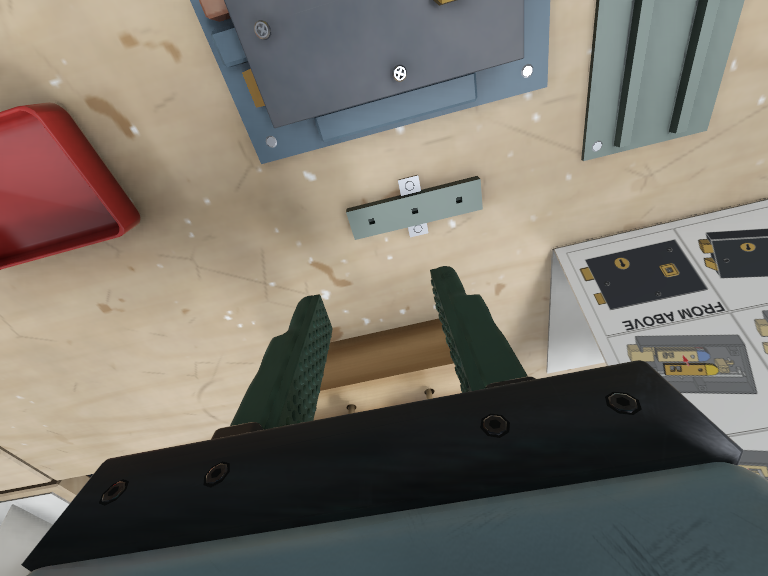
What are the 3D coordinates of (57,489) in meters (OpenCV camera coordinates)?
(-0.543, 0.335, 0.552)

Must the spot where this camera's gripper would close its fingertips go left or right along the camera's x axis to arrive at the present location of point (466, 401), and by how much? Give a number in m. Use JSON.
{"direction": "right", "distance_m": 0.017}

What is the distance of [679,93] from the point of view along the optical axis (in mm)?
258

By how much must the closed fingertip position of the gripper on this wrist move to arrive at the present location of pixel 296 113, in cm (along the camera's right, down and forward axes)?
(-5.7, -12.3, 7.0)

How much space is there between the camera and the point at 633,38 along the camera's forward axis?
23.5 centimetres

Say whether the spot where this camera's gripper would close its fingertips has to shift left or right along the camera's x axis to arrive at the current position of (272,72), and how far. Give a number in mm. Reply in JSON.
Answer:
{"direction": "left", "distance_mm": 68}

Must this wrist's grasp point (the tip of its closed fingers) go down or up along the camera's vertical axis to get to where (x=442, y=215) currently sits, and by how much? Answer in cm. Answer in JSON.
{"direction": "up", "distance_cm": 7.1}

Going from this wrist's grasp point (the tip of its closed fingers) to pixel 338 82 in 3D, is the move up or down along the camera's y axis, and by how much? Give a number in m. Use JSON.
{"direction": "up", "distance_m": 0.138}

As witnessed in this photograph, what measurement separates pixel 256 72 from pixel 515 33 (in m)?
0.163

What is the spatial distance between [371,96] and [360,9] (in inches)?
1.76

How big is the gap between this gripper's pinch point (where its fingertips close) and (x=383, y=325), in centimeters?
23.5

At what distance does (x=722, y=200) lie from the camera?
1.038 ft

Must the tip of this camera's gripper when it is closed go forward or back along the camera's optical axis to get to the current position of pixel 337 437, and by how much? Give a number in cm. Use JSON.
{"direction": "back", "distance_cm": 9.1}

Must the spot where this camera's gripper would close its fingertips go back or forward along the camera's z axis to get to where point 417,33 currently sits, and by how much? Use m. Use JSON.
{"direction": "forward", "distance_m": 0.049}

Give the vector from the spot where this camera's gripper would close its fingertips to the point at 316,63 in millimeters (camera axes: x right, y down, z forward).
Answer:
(-40, -146, 55)

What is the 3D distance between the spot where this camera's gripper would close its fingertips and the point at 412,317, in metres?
0.232

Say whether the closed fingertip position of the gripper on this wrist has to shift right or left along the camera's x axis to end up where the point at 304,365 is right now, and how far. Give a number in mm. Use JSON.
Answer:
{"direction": "left", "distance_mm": 25}

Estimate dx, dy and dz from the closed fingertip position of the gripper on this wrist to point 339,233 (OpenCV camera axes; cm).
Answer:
(-4.0, -5.8, 16.5)

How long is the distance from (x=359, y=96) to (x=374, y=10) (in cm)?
4.5

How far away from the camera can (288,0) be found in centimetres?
19.1
